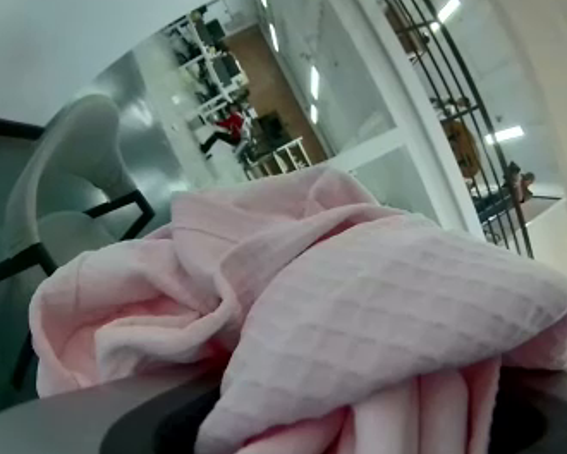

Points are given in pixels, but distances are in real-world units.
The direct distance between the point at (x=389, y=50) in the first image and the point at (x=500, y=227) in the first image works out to 288 cm.
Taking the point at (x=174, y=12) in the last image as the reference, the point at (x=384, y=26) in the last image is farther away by 147 cm.
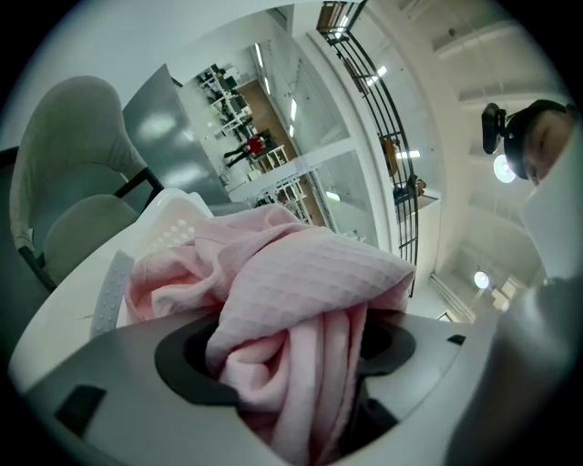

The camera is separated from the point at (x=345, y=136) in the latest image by 217 cm.
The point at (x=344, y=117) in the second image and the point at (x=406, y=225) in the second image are 295 cm apart.
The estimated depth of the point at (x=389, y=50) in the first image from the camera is 251 cm.
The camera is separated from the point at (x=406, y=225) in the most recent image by 296 cm.
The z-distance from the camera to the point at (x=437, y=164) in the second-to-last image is 269 cm.
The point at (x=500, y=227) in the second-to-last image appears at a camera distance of 287 cm.
